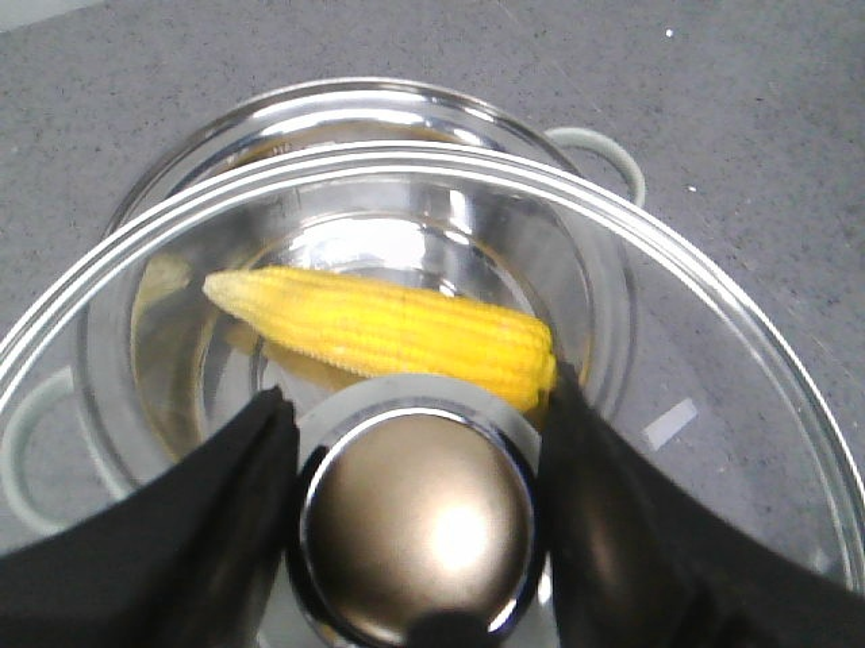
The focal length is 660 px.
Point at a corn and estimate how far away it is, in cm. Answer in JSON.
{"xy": [371, 327], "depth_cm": 25.7}
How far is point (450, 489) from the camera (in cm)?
10.7
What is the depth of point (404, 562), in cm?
10.2
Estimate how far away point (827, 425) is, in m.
0.156
